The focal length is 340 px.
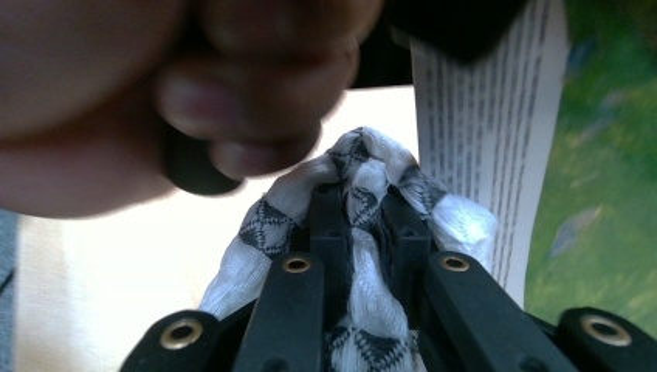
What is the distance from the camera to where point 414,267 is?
9.0 cm

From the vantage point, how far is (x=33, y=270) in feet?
0.641

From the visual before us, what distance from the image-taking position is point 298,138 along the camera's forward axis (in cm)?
6.1

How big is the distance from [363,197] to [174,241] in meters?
0.173

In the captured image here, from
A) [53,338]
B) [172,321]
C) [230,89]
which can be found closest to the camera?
[230,89]

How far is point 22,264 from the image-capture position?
19.7 centimetres

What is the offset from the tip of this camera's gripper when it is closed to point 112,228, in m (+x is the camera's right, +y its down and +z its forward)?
(-0.156, 0.020, 0.116)

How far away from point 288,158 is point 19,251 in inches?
9.08

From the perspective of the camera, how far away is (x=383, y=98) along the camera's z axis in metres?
0.445

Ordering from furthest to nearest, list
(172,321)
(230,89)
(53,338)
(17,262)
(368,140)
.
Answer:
1. (17,262)
2. (53,338)
3. (368,140)
4. (172,321)
5. (230,89)

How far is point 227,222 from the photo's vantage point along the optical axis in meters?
0.253

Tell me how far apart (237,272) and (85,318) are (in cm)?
13.8

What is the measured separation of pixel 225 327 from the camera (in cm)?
7.4

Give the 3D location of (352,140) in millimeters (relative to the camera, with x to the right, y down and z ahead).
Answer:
(9, -17, 126)

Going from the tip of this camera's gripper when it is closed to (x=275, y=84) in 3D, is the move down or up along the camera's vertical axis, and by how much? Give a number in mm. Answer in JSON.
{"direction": "up", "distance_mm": 23}

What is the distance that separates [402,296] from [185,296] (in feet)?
0.514

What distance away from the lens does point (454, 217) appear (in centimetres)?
10.4

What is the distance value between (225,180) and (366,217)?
2.01 inches

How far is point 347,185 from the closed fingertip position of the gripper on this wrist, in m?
0.010

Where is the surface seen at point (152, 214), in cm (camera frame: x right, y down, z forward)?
(-12.7, 2.0, 24.4)

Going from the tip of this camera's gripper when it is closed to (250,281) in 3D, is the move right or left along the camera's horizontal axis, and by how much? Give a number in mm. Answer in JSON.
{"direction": "left", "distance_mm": 32}

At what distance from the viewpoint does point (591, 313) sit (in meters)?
0.068

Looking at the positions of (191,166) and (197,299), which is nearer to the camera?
(191,166)

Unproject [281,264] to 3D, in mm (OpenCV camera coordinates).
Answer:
(-11, 19, 83)

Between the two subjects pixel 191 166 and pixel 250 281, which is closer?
pixel 191 166

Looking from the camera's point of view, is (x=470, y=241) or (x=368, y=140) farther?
(x=368, y=140)
